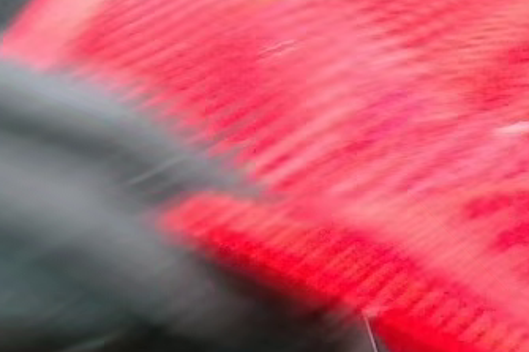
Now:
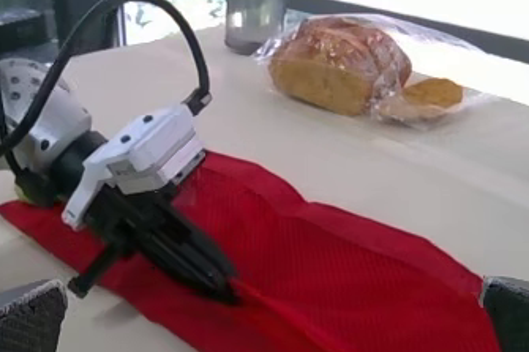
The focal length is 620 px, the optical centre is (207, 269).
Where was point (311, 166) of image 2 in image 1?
out of view
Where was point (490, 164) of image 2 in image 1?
out of view
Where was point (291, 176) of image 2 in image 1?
out of view
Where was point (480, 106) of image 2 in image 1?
out of view
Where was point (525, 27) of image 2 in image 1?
out of view
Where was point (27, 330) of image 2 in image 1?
on the gripper
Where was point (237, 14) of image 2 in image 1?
out of view
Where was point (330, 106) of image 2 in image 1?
out of view
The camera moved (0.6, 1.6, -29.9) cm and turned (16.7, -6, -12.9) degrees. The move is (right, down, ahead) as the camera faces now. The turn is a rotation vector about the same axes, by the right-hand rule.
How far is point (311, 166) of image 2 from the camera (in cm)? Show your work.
In image 1: out of view, so can't triangulate
Depth by eye ≈ 54.8 cm
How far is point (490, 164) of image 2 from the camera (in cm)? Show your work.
In image 1: out of view, so can't triangulate
Depth by eye ≈ 55.4 cm
